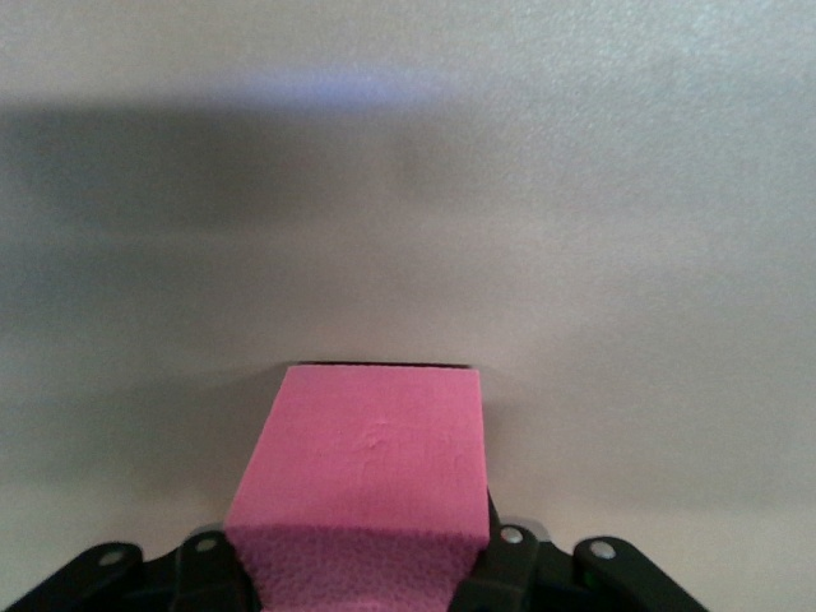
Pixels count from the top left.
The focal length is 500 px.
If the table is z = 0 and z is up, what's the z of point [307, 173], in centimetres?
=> Approx. 0.0 centimetres
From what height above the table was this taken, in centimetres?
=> Approx. 13.7 centimetres
